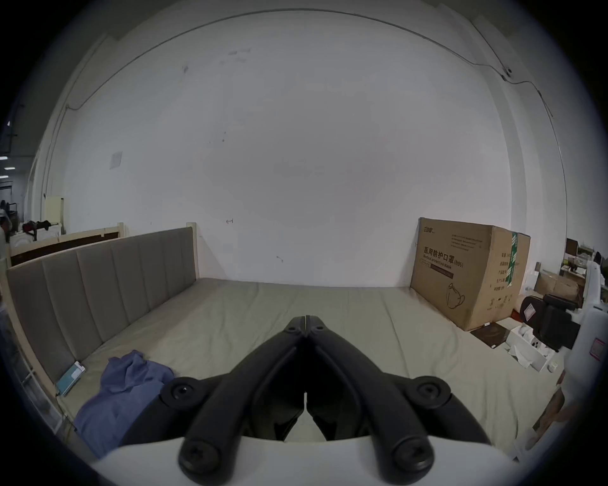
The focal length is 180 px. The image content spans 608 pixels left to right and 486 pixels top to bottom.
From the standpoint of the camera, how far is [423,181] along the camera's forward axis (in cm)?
101.6

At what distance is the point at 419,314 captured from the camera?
74.9 cm

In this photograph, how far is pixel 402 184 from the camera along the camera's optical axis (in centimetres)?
102.7

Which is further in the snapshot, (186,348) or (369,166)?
(369,166)

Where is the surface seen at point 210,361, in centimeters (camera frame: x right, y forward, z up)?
(-28.8, 43.0, -36.3)

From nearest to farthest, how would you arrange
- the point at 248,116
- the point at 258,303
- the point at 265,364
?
1. the point at 265,364
2. the point at 258,303
3. the point at 248,116

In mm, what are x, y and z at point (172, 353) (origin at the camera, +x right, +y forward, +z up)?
(-430, 413, -360)

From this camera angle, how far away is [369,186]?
1035 mm

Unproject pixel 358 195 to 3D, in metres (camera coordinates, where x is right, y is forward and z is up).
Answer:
(0.333, 1.046, 0.297)

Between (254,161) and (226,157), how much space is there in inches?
7.75

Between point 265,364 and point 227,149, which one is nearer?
point 265,364

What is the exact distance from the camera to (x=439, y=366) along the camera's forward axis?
1.281ft

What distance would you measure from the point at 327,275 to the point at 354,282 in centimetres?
18.8

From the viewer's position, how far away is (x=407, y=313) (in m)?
0.774

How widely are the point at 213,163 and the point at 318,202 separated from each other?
73.3 centimetres

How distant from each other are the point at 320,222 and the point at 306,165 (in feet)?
1.174

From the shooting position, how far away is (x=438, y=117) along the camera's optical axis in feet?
2.940

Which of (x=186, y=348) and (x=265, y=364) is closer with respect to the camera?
(x=265, y=364)

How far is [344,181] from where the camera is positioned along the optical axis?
103.1cm

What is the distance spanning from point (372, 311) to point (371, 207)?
619 mm

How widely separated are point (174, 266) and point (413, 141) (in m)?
1.699

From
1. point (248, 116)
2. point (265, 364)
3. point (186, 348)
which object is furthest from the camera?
point (248, 116)

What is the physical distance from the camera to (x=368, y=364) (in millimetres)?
61
